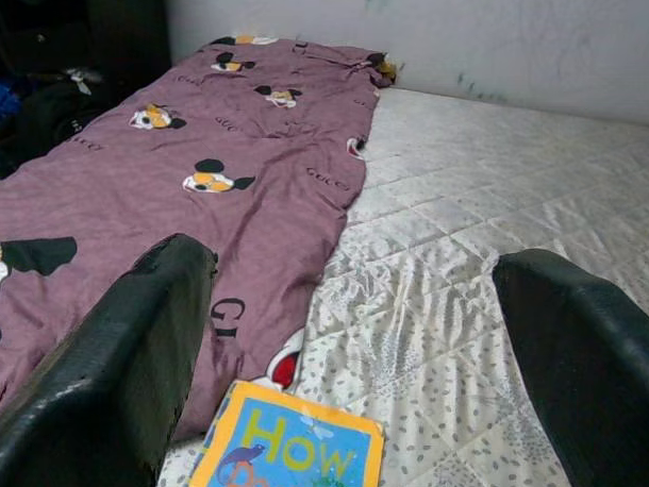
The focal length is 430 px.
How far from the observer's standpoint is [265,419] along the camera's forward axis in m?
0.43

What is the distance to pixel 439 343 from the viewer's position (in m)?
0.54

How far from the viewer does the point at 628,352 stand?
0.203 ft

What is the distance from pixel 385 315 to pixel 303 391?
0.522ft

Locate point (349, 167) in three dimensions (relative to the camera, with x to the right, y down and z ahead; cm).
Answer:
(4.9, -15.2, 87.0)

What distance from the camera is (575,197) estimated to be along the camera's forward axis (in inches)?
34.87

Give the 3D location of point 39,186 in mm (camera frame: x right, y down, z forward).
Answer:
(-485, -97, 731)

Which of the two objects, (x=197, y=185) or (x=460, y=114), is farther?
(x=460, y=114)

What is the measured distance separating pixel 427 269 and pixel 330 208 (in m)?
0.20

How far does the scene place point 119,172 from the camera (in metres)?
0.79

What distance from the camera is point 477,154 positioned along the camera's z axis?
1.01 metres

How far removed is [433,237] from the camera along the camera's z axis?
72.8 cm

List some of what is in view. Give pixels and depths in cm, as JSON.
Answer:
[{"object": "book", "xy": [289, 457], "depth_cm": 40.4}]

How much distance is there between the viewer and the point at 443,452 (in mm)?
433

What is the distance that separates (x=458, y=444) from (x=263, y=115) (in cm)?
82.7

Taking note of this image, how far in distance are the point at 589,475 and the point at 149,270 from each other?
0.264 feet

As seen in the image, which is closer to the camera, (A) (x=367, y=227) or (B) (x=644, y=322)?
(B) (x=644, y=322)

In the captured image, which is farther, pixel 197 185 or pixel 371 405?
pixel 197 185
